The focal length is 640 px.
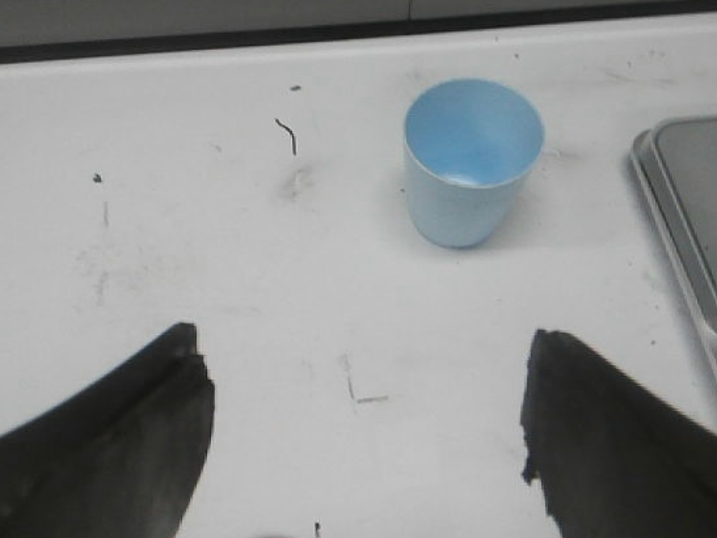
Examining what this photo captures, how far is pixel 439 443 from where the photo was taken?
0.34m

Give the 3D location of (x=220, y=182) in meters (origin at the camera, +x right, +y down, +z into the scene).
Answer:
(-0.090, -0.056, 0.419)

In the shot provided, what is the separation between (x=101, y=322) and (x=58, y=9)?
22.7cm

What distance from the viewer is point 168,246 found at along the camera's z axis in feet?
1.30

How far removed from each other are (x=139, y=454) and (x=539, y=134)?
298mm

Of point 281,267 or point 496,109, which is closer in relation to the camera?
point 496,109

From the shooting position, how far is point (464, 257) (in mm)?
394

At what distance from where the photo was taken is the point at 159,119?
0.44 m

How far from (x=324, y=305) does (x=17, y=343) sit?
170mm

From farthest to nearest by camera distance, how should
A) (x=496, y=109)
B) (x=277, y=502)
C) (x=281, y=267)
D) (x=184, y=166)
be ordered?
1. (x=184, y=166)
2. (x=281, y=267)
3. (x=496, y=109)
4. (x=277, y=502)

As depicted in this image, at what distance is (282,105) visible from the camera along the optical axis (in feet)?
1.48

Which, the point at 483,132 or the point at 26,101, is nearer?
the point at 483,132

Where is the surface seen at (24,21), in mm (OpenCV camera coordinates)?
(-233, -173, 447)

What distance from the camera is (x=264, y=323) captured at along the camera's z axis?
372mm

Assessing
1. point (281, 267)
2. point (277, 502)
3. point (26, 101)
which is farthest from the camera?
point (26, 101)

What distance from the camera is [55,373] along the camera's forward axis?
1.179ft

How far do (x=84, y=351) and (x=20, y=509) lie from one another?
0.32 metres

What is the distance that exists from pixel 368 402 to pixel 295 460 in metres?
0.05

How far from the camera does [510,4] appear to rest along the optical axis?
0.48m

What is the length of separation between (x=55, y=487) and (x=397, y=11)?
462 millimetres

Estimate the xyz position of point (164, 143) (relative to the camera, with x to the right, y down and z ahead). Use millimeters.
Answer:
(-131, -85, 434)

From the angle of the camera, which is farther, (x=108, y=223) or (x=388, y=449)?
(x=108, y=223)

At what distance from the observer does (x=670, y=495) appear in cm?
7.4
